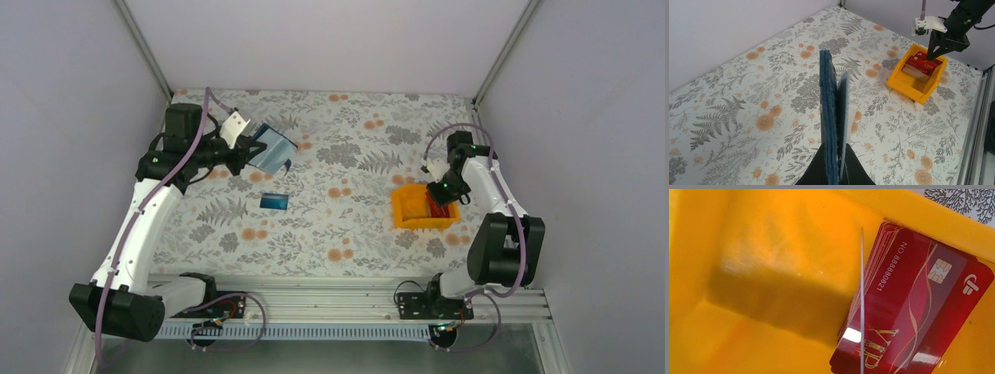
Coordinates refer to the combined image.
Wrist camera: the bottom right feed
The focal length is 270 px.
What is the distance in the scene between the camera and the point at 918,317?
0.454ft

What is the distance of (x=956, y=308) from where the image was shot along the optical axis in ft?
0.442

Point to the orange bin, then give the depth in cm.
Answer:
(748, 264), 17.6 cm

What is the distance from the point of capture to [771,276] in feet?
0.581

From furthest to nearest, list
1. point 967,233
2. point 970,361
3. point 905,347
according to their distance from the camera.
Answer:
point 905,347, point 970,361, point 967,233

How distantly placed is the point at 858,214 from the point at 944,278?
0.062m

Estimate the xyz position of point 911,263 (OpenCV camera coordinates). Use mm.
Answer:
(39, -9, 130)

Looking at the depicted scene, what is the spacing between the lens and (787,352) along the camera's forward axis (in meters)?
0.169

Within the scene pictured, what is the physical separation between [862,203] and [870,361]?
93mm

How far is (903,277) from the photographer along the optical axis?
13.3 cm

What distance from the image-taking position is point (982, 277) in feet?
0.421

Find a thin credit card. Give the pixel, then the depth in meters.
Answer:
[901,308], 0.138 meters

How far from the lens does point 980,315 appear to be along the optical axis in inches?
5.05

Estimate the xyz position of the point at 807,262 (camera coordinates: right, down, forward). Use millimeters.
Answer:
(-15, -11, 172)

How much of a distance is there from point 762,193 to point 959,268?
0.378ft

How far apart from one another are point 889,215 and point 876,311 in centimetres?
6.4

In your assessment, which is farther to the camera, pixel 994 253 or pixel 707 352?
pixel 707 352

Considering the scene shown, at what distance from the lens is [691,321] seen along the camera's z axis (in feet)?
0.541

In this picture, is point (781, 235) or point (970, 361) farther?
point (781, 235)
